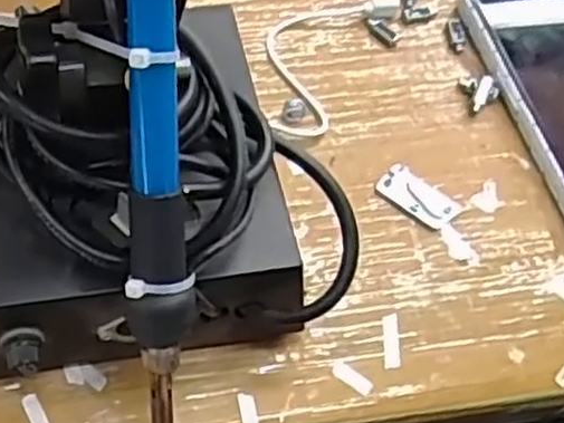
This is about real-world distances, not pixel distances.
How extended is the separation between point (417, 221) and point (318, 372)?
84 mm

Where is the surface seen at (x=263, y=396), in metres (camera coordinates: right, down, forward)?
(-0.009, 0.074, 0.313)

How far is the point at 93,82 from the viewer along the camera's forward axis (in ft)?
0.78

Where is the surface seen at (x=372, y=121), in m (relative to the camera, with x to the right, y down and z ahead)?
(0.040, -0.042, 0.389)

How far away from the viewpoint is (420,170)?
37.8 cm

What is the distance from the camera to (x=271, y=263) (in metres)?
0.29

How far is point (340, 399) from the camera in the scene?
319 mm

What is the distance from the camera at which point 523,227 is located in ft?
1.23

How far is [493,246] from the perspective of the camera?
36.5cm

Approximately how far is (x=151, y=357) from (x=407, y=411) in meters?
0.12

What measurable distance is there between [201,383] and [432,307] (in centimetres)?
10.4

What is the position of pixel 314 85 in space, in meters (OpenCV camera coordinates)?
(0.013, -0.060, 0.393)

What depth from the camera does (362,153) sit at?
37.7cm

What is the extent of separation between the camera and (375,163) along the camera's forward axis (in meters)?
0.38

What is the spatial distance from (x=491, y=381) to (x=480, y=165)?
10.3 centimetres

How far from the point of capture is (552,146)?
38.7 centimetres
